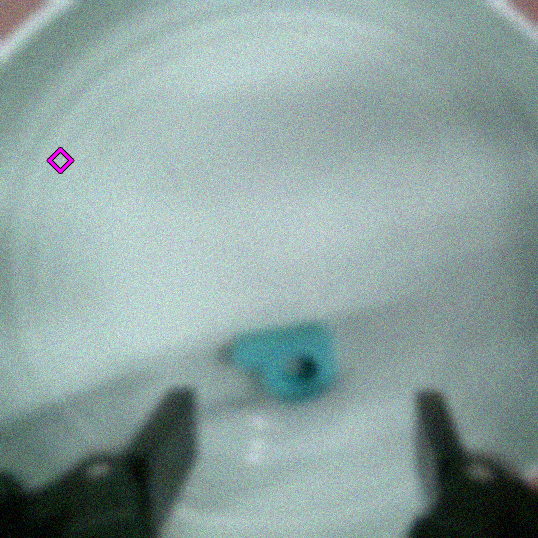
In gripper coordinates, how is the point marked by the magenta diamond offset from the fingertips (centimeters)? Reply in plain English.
6.7 centimeters left, 7.7 centimeters up and 0.6 centimeters back to reach the point marked by the magenta diamond.
